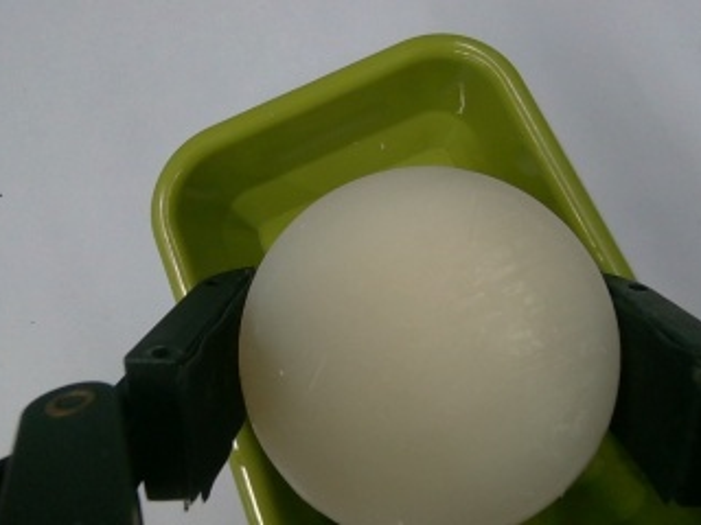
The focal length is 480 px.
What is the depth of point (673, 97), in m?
0.140
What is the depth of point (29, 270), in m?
0.153
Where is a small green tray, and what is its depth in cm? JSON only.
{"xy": [430, 103], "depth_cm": 12.4}
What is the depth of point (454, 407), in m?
0.070
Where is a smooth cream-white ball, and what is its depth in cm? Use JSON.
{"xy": [430, 331], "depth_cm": 7.1}
